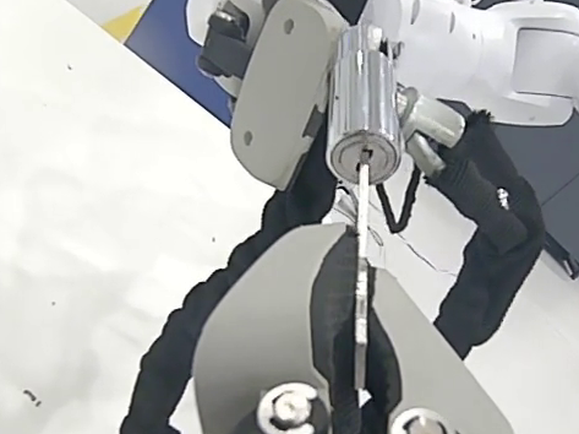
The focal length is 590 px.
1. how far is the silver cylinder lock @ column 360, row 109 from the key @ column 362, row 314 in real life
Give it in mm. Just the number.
58
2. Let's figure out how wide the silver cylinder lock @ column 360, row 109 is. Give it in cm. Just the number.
1.9
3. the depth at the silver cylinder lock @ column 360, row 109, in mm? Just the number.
148
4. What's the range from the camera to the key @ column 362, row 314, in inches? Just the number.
4.6
